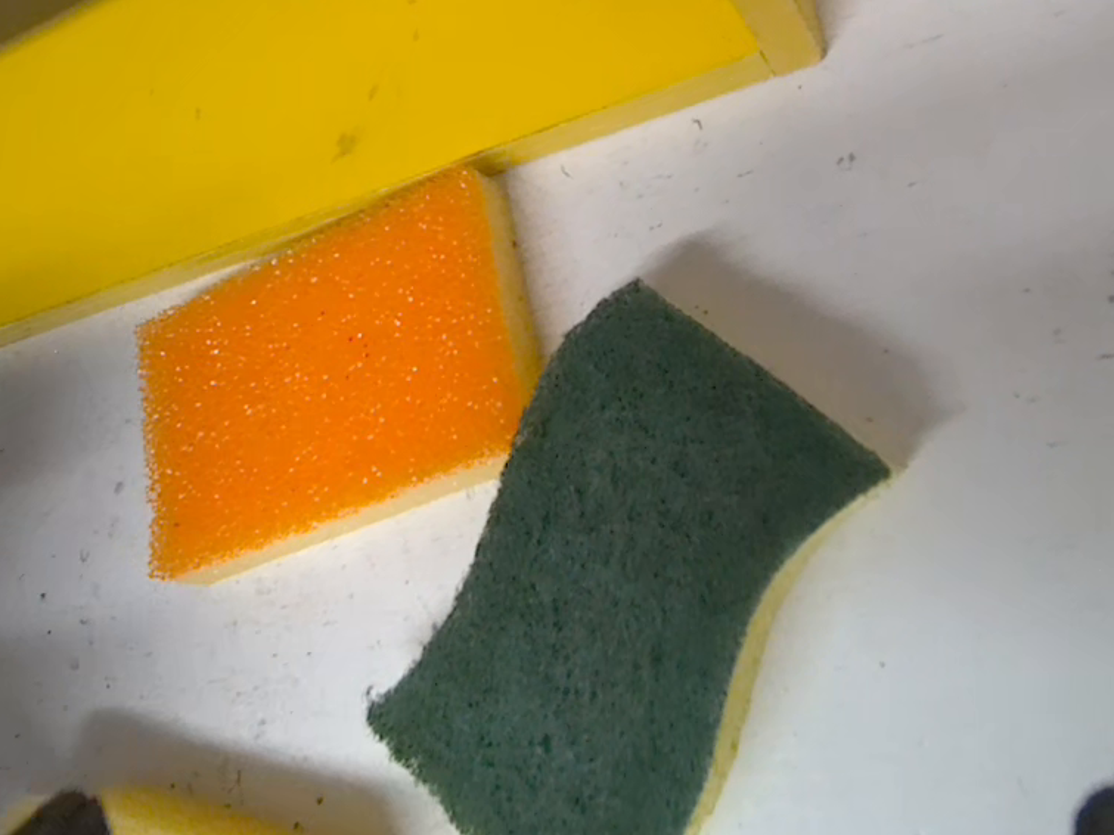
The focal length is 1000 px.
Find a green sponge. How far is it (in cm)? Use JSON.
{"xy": [562, 713], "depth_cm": 20.1}
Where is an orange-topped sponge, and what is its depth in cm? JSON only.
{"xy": [337, 381], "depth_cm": 25.0}
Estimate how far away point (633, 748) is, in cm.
19.2
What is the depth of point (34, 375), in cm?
33.3
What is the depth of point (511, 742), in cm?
20.5
